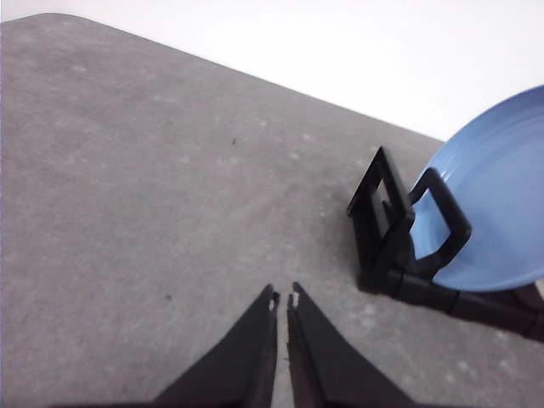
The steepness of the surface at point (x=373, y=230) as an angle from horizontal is 88°.
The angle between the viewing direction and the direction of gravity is 58°.
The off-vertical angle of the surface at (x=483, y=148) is 19°.
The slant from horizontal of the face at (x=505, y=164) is 70°.
